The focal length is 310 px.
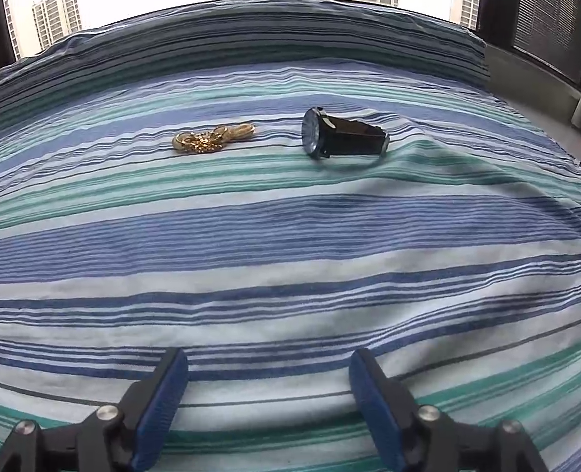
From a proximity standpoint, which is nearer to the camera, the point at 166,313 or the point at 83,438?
the point at 83,438

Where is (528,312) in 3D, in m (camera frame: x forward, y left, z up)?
(0.141, -0.148, -0.041)

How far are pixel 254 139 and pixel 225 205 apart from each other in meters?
0.10

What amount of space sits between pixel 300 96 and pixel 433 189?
0.21 metres

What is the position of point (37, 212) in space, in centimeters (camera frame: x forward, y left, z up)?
(20.4, 22.3, 2.9)

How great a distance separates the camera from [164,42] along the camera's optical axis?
0.45 metres

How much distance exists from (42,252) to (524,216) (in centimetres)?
38.2

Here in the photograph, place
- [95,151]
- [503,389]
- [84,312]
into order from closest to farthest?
[503,389], [84,312], [95,151]

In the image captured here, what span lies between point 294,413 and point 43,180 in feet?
1.06

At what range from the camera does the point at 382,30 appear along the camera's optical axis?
479 millimetres

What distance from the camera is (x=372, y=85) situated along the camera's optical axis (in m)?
0.41

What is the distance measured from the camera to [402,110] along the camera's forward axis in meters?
0.34

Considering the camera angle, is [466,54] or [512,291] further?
[466,54]

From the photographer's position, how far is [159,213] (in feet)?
0.64

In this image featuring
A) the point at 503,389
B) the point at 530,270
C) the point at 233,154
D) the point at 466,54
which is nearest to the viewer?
the point at 503,389

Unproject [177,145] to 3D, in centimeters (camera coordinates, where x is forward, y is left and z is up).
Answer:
(25.4, 10.0, 8.4)

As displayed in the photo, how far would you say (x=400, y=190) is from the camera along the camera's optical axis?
215 millimetres

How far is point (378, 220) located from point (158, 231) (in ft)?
0.46

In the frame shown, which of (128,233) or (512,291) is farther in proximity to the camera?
(128,233)

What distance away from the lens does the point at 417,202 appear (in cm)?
20.7

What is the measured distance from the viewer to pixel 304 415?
107mm

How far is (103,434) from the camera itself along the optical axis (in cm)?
5.4

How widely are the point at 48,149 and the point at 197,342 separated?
1.181ft
